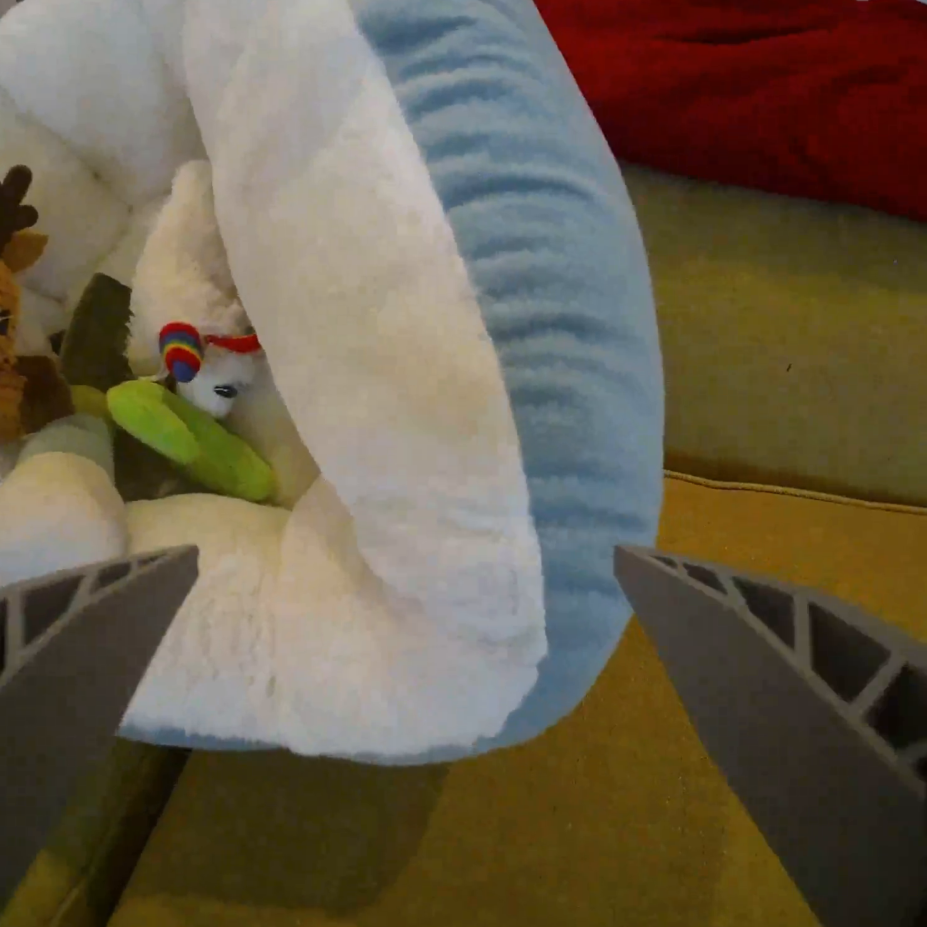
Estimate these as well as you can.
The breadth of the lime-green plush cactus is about three centimetres.
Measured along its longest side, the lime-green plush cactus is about eleven centimetres.
